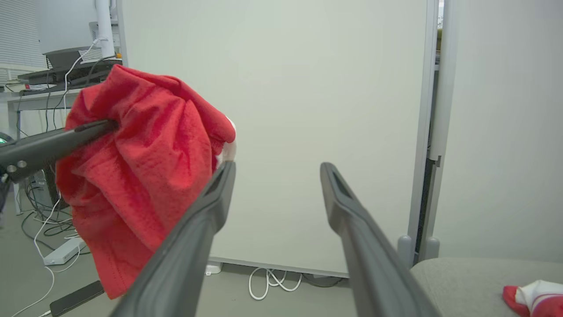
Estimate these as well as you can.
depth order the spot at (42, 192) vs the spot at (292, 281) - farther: The spot at (42, 192)
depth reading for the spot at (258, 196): 76.5cm
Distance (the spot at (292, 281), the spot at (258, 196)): 37.0cm
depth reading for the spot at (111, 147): 16.8cm
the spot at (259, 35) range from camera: 64.8cm
